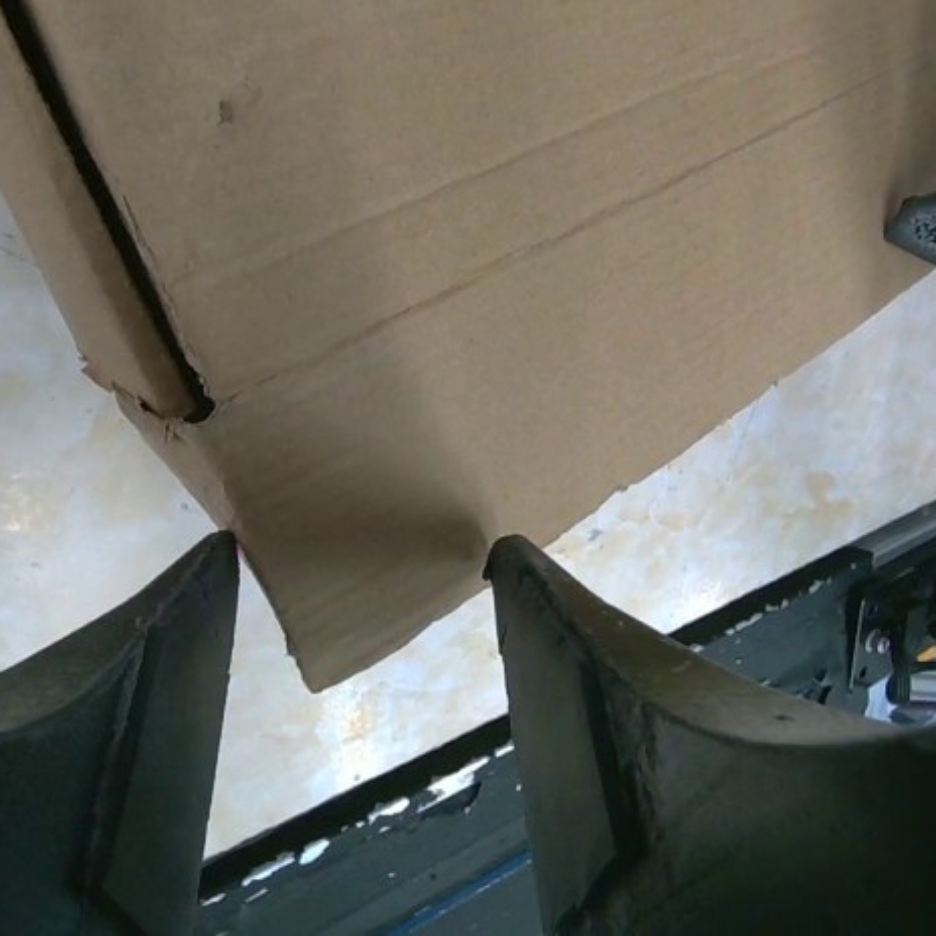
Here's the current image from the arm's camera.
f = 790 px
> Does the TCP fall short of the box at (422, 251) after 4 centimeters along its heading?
no
